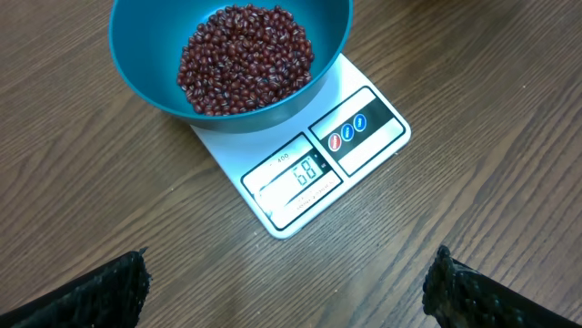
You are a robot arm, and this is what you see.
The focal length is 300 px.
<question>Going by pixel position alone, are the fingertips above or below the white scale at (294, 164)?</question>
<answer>Below.</answer>
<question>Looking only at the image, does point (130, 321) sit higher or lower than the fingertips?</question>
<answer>Lower.</answer>
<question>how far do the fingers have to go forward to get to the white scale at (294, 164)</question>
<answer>About 15.4 centimeters.</answer>
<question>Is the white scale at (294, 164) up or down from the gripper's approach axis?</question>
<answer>Down.</answer>
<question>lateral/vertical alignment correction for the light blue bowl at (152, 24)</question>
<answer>Left: 11.2 centimeters and up: 7.0 centimeters.</answer>
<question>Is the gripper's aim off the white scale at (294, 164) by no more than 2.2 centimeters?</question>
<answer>No.</answer>
